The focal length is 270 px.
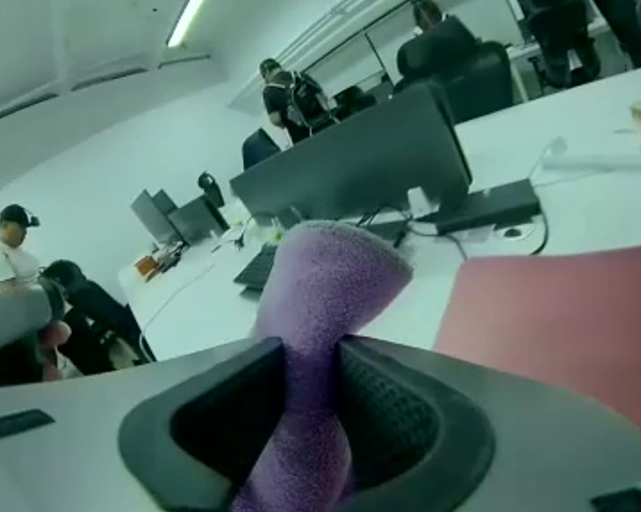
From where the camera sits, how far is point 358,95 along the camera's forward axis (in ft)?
7.89

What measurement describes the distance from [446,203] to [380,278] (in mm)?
468

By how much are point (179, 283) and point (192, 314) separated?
0.40 metres

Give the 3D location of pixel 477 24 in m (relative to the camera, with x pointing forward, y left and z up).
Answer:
(2.104, -1.828, 2.524)

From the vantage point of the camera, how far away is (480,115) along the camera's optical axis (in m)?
0.90

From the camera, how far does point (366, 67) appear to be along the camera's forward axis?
3205mm

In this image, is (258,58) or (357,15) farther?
(258,58)

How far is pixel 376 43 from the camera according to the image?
287.8 cm

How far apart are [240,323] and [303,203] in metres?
0.40

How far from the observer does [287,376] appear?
0.10m

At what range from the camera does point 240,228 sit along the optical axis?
1129 millimetres

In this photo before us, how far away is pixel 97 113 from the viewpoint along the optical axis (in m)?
2.86

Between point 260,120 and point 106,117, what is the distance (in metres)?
2.68

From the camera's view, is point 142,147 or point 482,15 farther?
point 142,147

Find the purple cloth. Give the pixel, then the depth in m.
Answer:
(307, 351), 0.104 m

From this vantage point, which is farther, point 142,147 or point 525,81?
point 142,147

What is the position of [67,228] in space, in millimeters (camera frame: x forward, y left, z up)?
(2697, 3239, 209)

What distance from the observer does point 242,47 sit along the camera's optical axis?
11.510 feet
